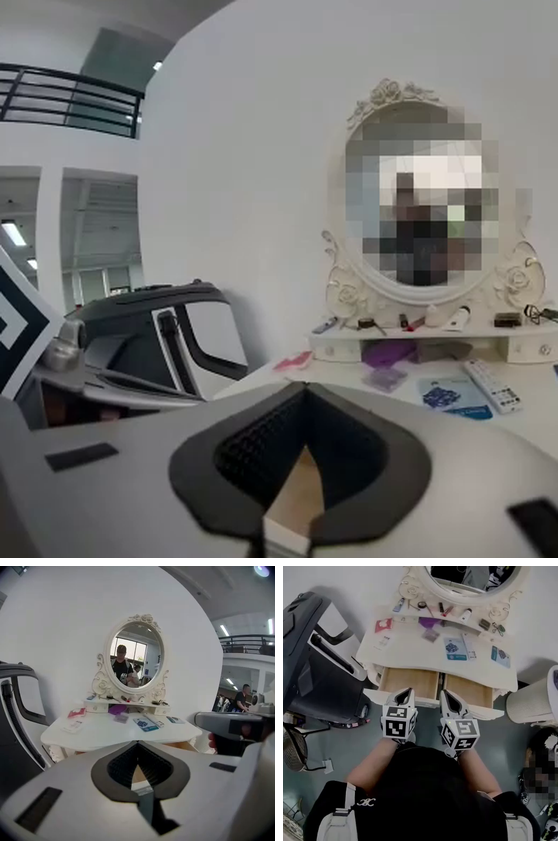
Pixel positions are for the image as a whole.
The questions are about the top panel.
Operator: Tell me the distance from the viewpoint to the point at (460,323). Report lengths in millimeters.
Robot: approximately 405 millimeters
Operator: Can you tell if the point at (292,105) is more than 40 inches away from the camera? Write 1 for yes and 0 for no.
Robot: 0
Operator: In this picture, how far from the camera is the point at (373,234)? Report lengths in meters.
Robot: approximately 0.624 meters
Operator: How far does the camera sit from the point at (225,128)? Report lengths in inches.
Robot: approximately 38.8 inches
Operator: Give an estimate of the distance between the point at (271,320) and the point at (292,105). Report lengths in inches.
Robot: approximately 35.3 inches
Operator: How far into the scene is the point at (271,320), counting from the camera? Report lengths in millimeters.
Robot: approximately 912 millimeters
